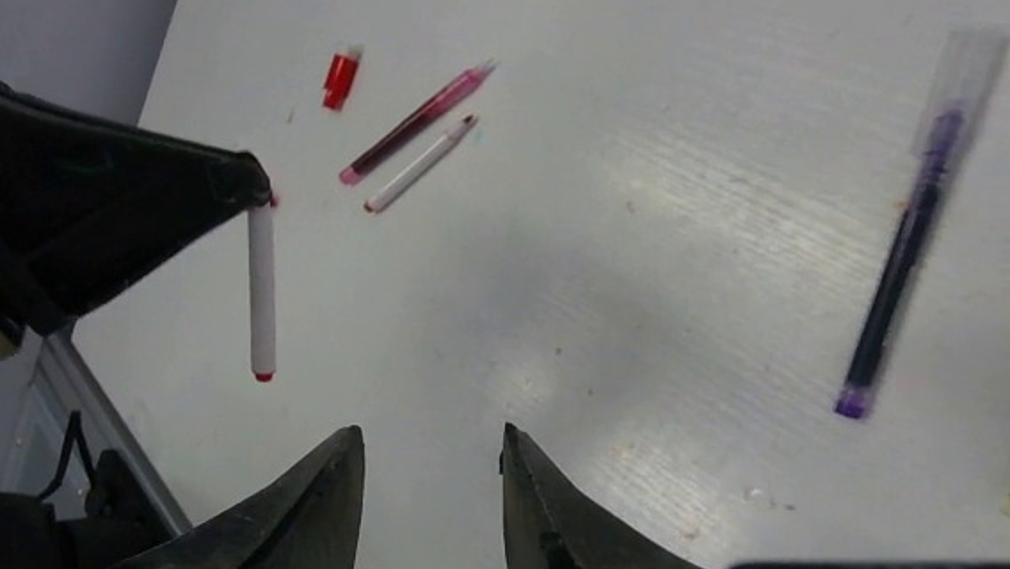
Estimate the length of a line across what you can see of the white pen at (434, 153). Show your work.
True size ≈ 8.8 cm
Edge pixels: (368, 212), (476, 117)
Apparent size = √((476 - 368)² + (212 - 117)²) = 144 px
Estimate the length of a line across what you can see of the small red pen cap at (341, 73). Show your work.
True size ≈ 3.9 cm
Edge pixels: (329, 109), (349, 50)
Apparent size = √((349 - 329)² + (109 - 50)²) = 62 px
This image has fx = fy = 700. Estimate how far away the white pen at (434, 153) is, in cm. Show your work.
Depth = focal length · true size / apparent size = 700 · 8.8 / 144 = 42.8 cm
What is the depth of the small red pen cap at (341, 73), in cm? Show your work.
Depth = focal length · true size / apparent size = 700 · 3.9 / 62 = 44.0 cm
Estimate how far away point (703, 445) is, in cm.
29.4
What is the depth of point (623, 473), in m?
0.32
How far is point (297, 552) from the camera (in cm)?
9.2
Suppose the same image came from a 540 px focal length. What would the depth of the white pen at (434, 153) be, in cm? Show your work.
Depth = focal length · true size / apparent size = 540 · 8.8 / 144 = 33.0 cm
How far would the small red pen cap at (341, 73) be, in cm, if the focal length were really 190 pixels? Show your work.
Depth = focal length · true size / apparent size = 190 · 3.9 / 62 = 12.0 cm
